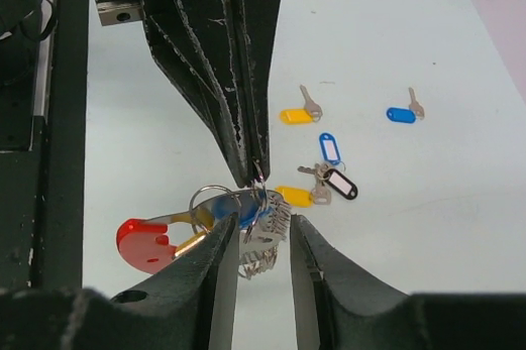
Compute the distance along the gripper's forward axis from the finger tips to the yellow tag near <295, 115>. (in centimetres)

30.2 cm.

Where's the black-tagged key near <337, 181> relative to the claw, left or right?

Right.

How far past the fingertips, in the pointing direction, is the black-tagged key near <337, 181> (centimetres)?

21.8 cm.

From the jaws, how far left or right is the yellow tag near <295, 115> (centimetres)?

3.8 cm to the right.

